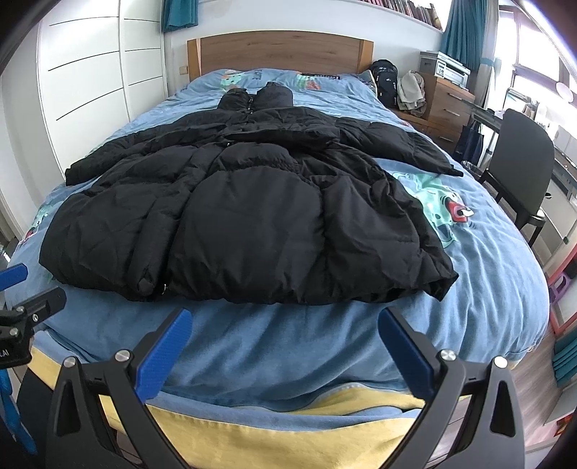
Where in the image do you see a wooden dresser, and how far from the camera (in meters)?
(451, 105), 1.185 meters

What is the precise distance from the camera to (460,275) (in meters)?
0.26

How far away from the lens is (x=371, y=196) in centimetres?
25.7

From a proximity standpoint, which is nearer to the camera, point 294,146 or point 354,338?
point 354,338

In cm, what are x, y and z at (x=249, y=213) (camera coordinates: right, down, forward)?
(-3.4, -2.9, 21.2)

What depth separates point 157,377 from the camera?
0.216 ft

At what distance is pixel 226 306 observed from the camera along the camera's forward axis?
8.45 inches

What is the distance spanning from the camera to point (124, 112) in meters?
1.03

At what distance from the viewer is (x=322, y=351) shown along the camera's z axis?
0.654ft

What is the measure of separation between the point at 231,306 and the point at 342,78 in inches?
67.92

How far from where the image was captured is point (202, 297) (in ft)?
0.65

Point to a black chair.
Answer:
(519,159)

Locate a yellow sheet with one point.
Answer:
[290, 450]

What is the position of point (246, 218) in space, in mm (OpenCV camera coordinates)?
(-37, -23, 207)

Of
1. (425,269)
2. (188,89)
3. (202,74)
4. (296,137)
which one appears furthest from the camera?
(202,74)

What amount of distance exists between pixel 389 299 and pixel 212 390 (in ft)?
0.68

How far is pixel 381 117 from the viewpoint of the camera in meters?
0.83

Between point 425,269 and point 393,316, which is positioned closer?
point 393,316

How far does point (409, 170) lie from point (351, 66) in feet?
5.30

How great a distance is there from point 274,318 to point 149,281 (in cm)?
12.9
